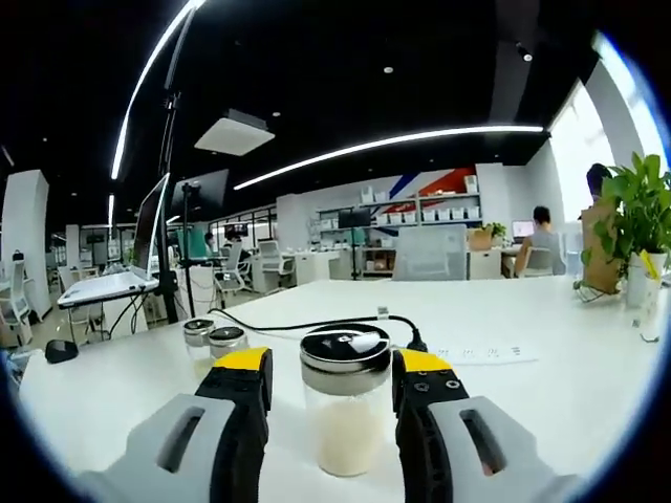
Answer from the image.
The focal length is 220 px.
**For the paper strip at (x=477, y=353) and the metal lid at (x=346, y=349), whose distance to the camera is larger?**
The paper strip.

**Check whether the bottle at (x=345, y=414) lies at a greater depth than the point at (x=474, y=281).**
No.

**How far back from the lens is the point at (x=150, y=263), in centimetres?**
34.8 cm.

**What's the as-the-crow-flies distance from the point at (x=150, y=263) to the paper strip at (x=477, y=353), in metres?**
0.625 m.

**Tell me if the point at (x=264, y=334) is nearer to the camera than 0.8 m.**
Yes.

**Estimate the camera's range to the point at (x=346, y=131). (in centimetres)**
350.1 cm.

